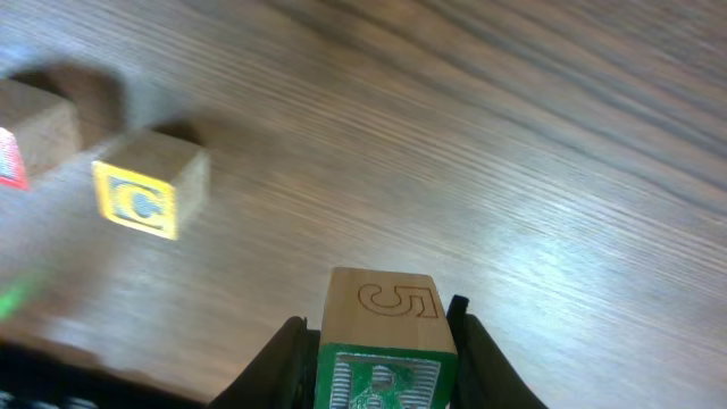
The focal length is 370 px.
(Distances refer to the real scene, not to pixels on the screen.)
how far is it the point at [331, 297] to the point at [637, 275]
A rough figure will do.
164 millimeters

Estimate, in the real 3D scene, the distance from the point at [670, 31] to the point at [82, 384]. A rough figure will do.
437 millimeters

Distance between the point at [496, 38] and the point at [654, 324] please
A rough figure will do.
175 millimeters

